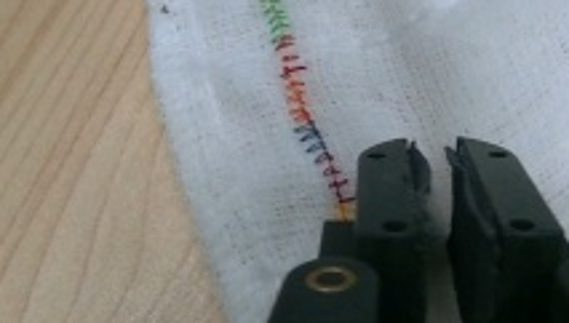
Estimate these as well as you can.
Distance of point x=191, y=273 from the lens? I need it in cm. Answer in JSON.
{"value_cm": 11.5}

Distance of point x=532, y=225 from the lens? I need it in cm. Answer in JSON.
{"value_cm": 7.3}

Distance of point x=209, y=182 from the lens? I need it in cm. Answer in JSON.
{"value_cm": 12.2}

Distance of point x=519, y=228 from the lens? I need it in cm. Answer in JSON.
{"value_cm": 7.4}

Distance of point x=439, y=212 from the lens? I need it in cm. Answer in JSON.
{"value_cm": 9.9}

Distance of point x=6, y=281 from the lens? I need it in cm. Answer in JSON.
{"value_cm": 12.2}

